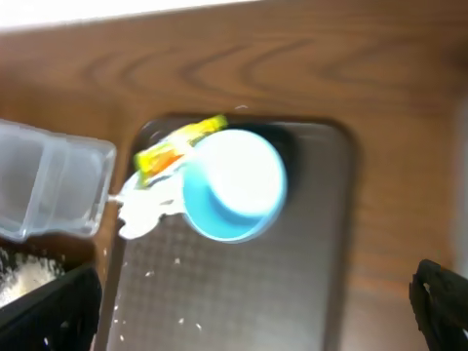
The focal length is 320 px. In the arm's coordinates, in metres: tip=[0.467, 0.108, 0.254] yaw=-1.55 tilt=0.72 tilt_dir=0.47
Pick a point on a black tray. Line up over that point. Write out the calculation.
Black tray: pixel (202, 293)
Spot straight below the gripper: (338, 255)
Error right in the picture ≈ -0.162 m
Error up in the picture ≈ -0.049 m
Picture right, in the arm's axes = (cos(yaw), sin(yaw)) = (cos(-1.55), sin(-1.55)) = (0.021, -1.000)
Picture up, in the arm's axes = (-sin(yaw), cos(yaw)) = (1.000, 0.021)
Move = error right × picture right + error up × picture up = -0.162 × (0.021, -1.000) + (-0.049) × (1.000, 0.021) = (-0.052, 0.161) m
New position = tip + move = (0.467, 0.108) + (-0.052, 0.161) = (0.415, 0.269) m
Length of the move = √((-0.052)² + 0.161²) = 0.169 m
Already lined up (within 0.02 m)? 0.169 ≥ 0.02, so no
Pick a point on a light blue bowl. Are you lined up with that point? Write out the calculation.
Light blue bowl: pixel (228, 217)
Spot straight below the gripper: (338, 255)
Error right in the picture ≈ -0.125 m
Error up in the picture ≈ 0.041 m
Picture right, in the arm's axes = (cos(yaw), sin(yaw)) = (cos(-1.55), sin(-1.55)) = (0.021, -1.000)
Picture up, in the arm's axes = (-sin(yaw), cos(yaw)) = (1.000, 0.021)
Move = error right × picture right + error up × picture up = -0.125 × (0.021, -1.000) + 0.041 × (1.000, 0.021) = (0.038, 0.126) m
New position = tip + move = (0.467, 0.108) + (0.038, 0.126) = (0.505, 0.234) m
Length of the move = √(0.038² + 0.126²) = 0.132 m
Lined up (within 0.02 m)? 0.132 ≥ 0.02, so no
